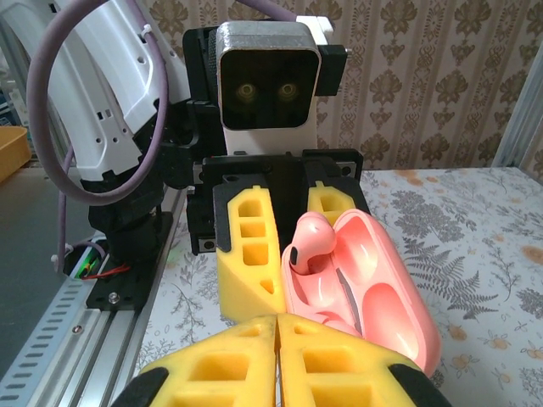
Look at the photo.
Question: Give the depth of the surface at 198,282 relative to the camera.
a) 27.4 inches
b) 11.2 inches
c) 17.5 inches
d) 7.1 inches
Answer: c

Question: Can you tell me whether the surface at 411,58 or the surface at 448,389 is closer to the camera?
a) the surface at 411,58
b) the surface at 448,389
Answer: b

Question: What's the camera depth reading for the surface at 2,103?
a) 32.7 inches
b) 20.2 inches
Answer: a

